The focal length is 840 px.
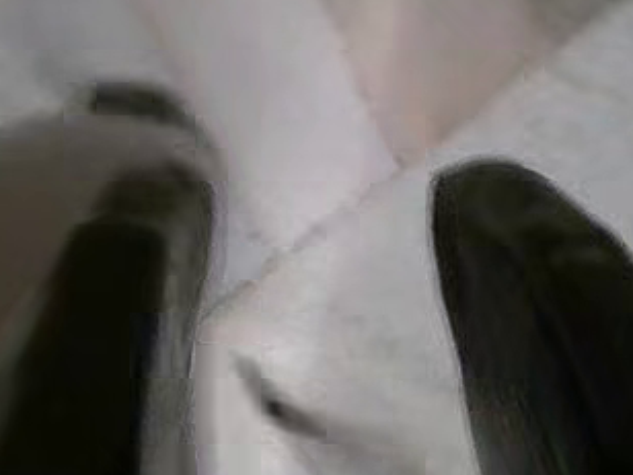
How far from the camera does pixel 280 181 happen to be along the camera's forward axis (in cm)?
62.7

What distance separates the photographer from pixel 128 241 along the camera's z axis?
2.71 inches

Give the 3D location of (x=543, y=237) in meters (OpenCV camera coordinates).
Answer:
(0.020, 0.000, 0.076)

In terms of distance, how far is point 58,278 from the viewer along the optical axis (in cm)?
6.5

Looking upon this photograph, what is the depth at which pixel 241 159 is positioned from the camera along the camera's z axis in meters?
0.620

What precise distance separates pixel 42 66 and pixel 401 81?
10.60 inches

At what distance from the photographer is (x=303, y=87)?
61.5 cm

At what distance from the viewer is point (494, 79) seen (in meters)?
0.632

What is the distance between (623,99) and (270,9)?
283 mm

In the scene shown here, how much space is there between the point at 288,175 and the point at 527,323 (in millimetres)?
560

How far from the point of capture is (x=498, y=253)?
7.8 centimetres

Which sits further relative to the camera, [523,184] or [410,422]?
[410,422]

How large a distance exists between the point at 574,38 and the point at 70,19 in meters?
0.382

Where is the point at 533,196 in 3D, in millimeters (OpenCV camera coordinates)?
(21, -4, 84)

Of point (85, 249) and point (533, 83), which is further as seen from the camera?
point (533, 83)

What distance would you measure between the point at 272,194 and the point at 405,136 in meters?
0.110

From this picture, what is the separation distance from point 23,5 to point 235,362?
0.313 metres

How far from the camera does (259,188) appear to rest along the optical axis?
62.6 centimetres

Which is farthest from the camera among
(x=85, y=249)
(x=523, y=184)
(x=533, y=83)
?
(x=533, y=83)

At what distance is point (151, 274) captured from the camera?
66mm

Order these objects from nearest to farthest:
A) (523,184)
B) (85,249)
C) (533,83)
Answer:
(85,249) → (523,184) → (533,83)

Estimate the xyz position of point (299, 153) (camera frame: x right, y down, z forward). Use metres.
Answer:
(-0.014, -0.064, 0.624)
